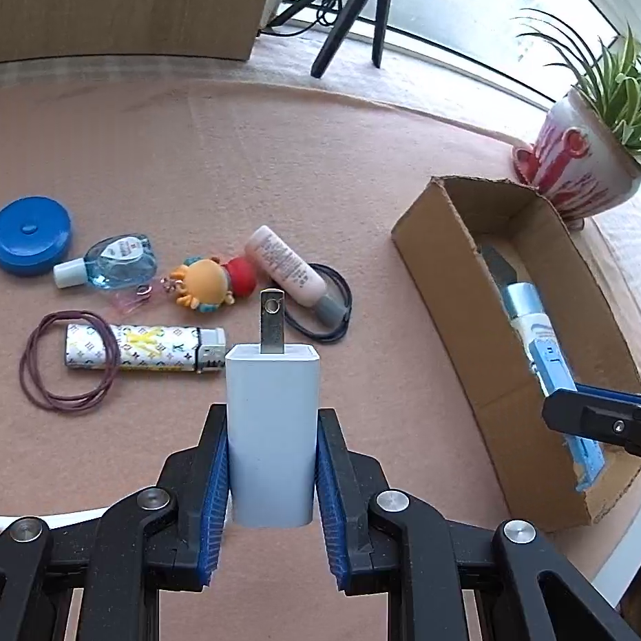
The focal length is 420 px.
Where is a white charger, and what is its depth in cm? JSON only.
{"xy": [271, 376], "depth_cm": 10.2}
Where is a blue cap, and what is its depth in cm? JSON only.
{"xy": [30, 230], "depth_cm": 20.3}
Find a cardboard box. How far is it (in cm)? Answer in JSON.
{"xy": [455, 217], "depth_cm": 25.0}
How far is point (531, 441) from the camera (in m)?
0.213
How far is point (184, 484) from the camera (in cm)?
8.2
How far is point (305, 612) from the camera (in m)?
0.167
